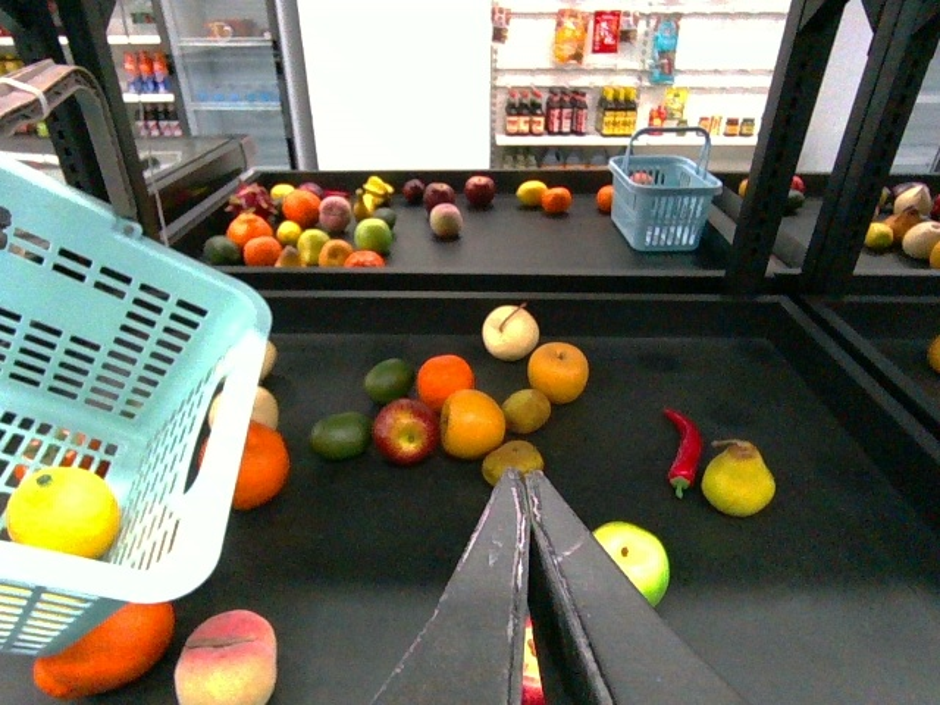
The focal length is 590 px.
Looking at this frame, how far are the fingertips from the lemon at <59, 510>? I estimate 44.4 centimetres.
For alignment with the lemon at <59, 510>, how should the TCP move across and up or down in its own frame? Move 30.3 centimetres left and 23.1 centimetres down.
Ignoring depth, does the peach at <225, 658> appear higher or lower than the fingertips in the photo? The peach at <225, 658> is lower in the photo.
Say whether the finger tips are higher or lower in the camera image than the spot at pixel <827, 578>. The finger tips are higher in the camera image.
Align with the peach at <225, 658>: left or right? I'd say left.
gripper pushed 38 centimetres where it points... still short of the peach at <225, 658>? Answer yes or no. No.
